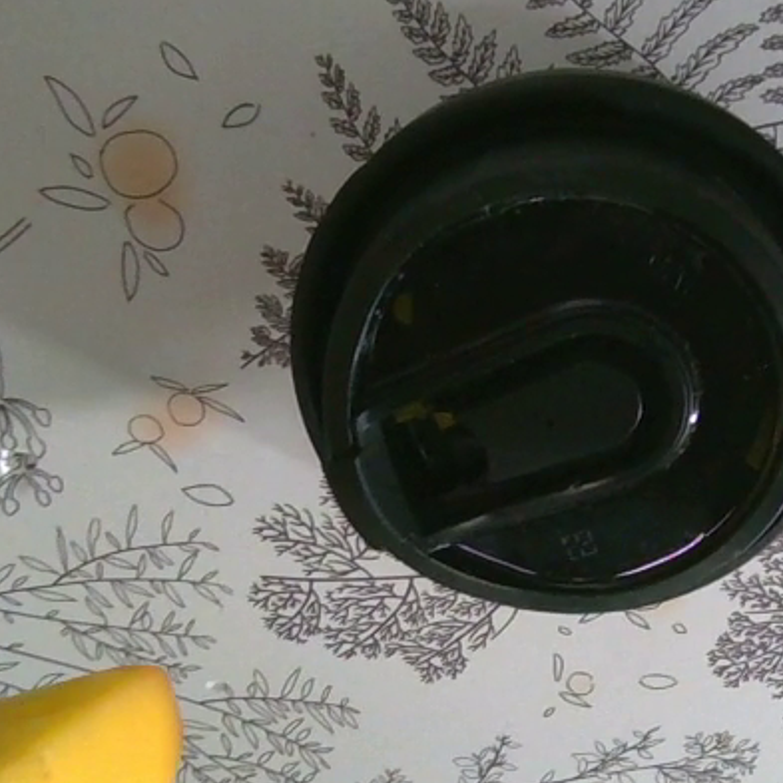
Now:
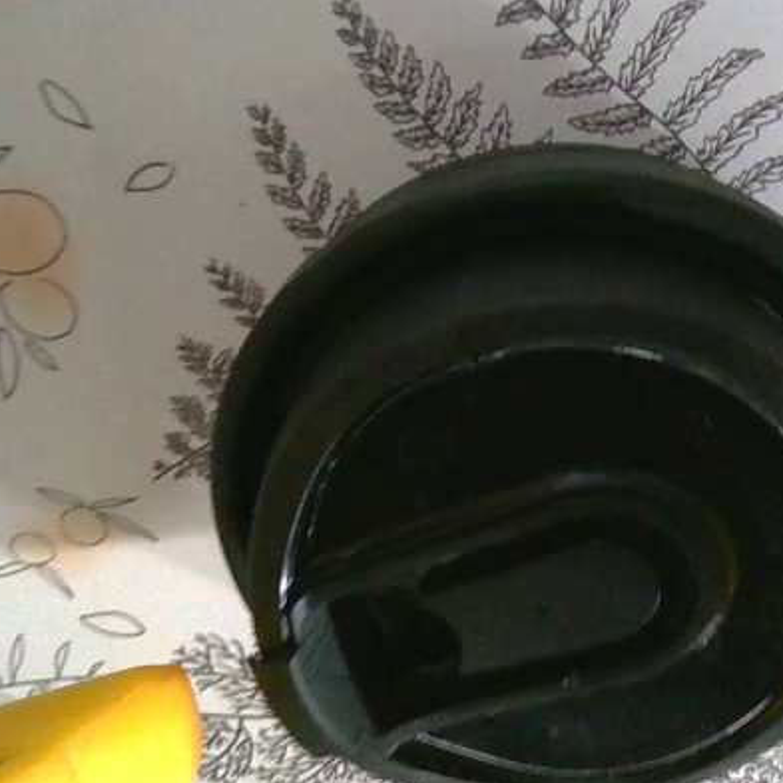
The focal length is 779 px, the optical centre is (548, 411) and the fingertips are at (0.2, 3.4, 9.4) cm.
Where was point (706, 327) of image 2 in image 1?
[666, 181]
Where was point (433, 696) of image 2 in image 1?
[467, 506]
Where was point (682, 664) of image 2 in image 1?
[665, 473]
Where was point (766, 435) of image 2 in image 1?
[715, 267]
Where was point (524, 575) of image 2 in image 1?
[535, 394]
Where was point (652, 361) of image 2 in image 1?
[625, 207]
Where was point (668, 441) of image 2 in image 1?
[639, 273]
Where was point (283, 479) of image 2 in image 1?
[348, 313]
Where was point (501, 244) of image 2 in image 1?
[509, 135]
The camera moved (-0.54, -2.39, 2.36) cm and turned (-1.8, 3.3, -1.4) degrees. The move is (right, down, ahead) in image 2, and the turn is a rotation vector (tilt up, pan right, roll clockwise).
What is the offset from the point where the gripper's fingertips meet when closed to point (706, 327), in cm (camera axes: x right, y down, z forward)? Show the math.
Same point in image 1: (666, 181)
Lens distortion: small
With the camera's turn undone = (666, 181) rotated by (1.8, -3.3, 1.4) degrees = (627, 158)
Parallax in y = 158 - 327 = -169 px
Pixels from centre = 158 - 411 = -253 px
Depth = (focal length * move down - pixels from centre * move ahead) / parallax = (779 * (-2.39) - (-253) * 2.36) / (-169) = (-1861.81 - (-597.08)) / (-169) = -1264.73 / (-169) = 7.5 cm
Right of the camera = (x - centre x) * depth / focal length = (706 - 548) * 7.5 / 779 = 1.5 cm
Down from the camera = (y - centre y) * depth / focal length = (327 - 411) * 7.5 / 779 = -0.8 cm
From the fingertips = (right, down, depth) - fingertips = (1.5, -0.8, 7.5) - (0.2, 3.4, 9.4) = (1.3, -4.2, -1.9) cm
Would closing now pinch that exact spot? no
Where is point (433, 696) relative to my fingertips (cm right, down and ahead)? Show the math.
Same point in image 1: (467, 506)
Lens distortion: small
With the camera's turn undone = (467, 506) rotated by (1.8, -3.3, 1.4) degrees = (420, 479)
Parallax in y = 479 - 696 = -217 px
Pixels from centre = 479 - 411 = 68 px
Depth = (focal length * move down - pixels from centre * move ahead) / parallax = (779 * (-2.39) - 68 * 2.36) / (-217) = (-1861.81 - 160.48) / (-217) = -2022.29 / (-217) = 9.3 cm
Right of the camera = (x - centre x) * depth / focal length = (433 - 548) * 9.3 / 779 = -1.4 cm
Down from the camera = (y - centre y) * depth / focal length = (696 - 411) * 9.3 / 779 = 3.4 cm
From the fingertips = (right, down, depth) - fingertips = (-1.4, 3.4, 9.3) - (0.2, 3.4, 9.4) = (-1.6, 0.0, -0.1) cm
Would closing now pinch that exact spot? yes
